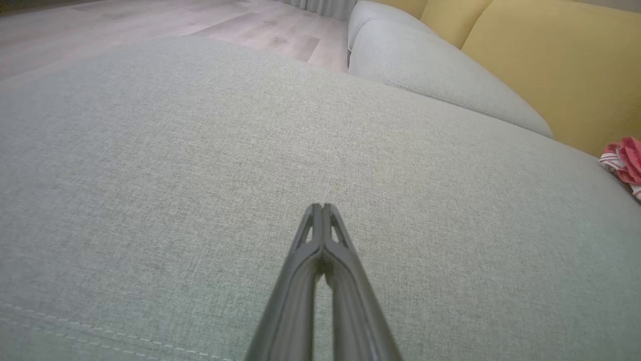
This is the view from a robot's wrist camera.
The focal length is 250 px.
[INFO] direct distance point <227, 112>–point <242, 89> (m): 0.05
[INFO] Euclidean distance point <121, 123> to point <390, 112> (m): 0.29
[INFO] farther target (point <242, 89>, point <164, 273>): point <242, 89>
[INFO] camera-nearest of point <121, 123> and point <236, 112>: point <121, 123>
[INFO] further back: point <334, 262> or point <227, 112>: point <227, 112>
